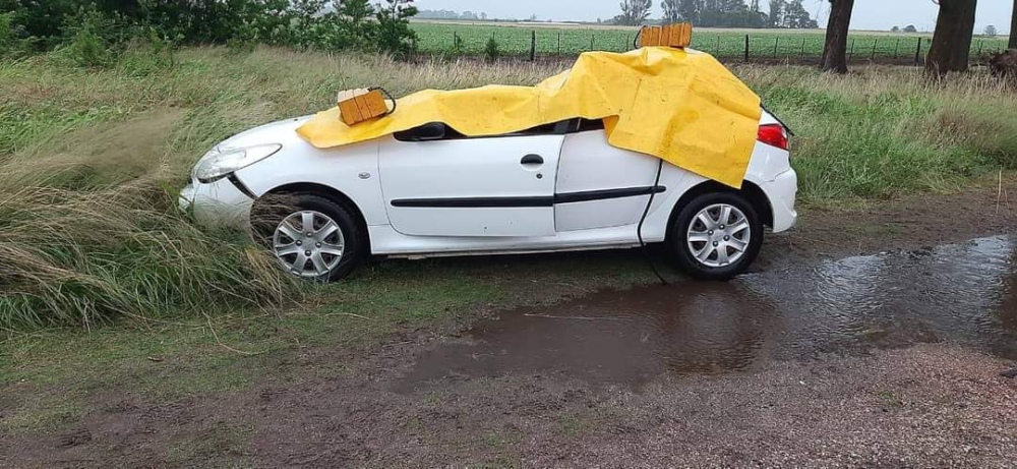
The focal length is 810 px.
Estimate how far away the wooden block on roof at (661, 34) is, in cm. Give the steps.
Opposite edges: (638, 34), (691, 35)
True size ≈ 39.7 cm
Size in pixels = √((691 - 638)² + (35 - 34)²) = 53 px
Distance = focal length · true size / size in pixels = 810 · 39.7 / 53 = 606.7 cm
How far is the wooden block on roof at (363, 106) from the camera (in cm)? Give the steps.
Opposite edges: (337, 106), (390, 106)
True size ≈ 36.1 cm
Size in pixels = 390 - 337 = 53 px
Distance = focal length · true size / size in pixels = 810 · 36.1 / 53 = 551.7 cm
